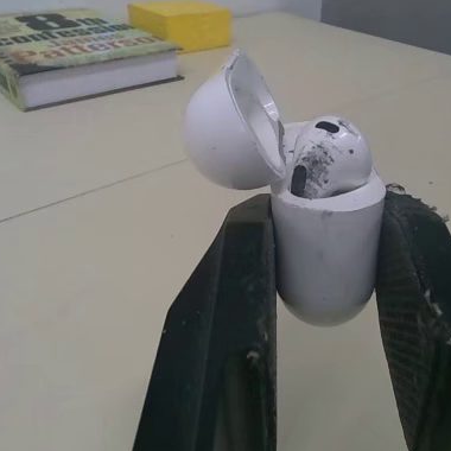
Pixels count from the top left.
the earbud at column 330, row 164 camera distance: 76 millimetres
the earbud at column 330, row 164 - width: 13 millimetres
